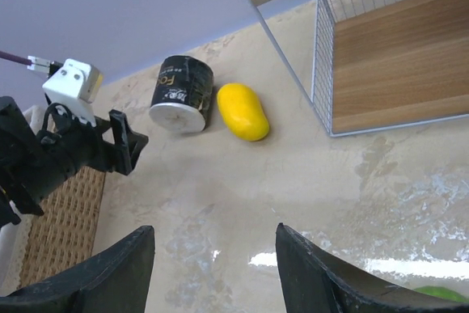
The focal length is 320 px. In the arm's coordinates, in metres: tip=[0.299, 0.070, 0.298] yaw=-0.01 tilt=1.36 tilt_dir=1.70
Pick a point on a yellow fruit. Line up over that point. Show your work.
Yellow fruit: at (239, 106)
Where the gripper would land: (355, 294)
Error right in the picture ≈ -0.107 m
Error up in the picture ≈ 0.277 m
Picture right, in the arm's axes = (cos(yaw), sin(yaw)) = (cos(-0.01), sin(-0.01)) = (1.000, -0.010)
Picture up, in the arm's axes = (-sin(yaw), cos(yaw)) = (0.010, 1.000)
Move = error right · picture right + error up · picture up = -0.107 · (1.000, -0.010) + 0.277 · (0.010, 1.000) = (-0.104, 0.278) m
New position = tip + move = (0.299, 0.070) + (-0.104, 0.278) = (0.195, 0.348) m
Length of the move = √((-0.104)² + 0.278²) = 0.297 m
Lined up to begin with (within 0.02 m)? 0.297 ≥ 0.02, so no
